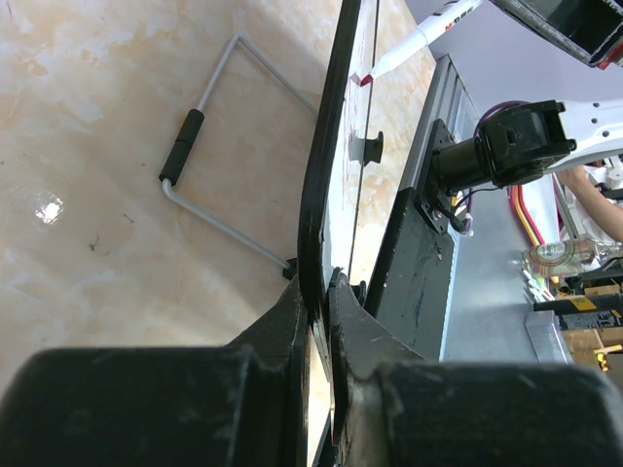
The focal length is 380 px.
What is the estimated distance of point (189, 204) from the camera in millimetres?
225

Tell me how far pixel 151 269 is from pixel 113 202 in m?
0.039

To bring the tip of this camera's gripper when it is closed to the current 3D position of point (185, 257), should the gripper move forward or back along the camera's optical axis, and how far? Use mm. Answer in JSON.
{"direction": "forward", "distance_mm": 69}

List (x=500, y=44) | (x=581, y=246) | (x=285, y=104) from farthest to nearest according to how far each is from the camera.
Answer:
(x=581, y=246) > (x=500, y=44) > (x=285, y=104)

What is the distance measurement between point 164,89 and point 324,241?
190 mm

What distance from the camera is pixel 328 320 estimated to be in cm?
9.6

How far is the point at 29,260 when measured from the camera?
0.529 ft

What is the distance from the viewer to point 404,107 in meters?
0.514

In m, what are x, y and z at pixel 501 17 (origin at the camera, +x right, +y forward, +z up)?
(0.313, 0.635, 0.365)

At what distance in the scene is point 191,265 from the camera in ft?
0.720

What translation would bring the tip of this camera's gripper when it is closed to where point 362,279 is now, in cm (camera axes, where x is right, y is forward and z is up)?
(4.1, 19.9, -2.2)

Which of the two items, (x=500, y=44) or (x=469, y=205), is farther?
(x=500, y=44)

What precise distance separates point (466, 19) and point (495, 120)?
0.330 meters

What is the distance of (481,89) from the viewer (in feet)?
2.424

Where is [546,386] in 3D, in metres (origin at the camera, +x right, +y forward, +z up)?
(0.019, 0.031, -0.013)

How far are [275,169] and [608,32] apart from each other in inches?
8.41

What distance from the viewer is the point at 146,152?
213 mm

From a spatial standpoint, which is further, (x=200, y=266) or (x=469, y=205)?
(x=469, y=205)

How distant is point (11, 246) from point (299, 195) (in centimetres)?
19.1

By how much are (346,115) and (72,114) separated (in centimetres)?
15.4

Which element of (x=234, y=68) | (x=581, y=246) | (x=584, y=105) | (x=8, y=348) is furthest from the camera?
(x=581, y=246)

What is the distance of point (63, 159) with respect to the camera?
0.180 metres

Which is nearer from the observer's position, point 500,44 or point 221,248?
point 221,248

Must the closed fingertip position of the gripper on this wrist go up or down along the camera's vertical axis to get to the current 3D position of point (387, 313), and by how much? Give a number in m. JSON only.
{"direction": "down", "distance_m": 0.056}

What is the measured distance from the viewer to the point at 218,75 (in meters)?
0.265

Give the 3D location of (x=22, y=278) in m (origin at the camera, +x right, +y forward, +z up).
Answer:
(-0.124, 0.158, -0.019)

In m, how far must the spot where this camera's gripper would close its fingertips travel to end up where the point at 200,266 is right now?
0.102
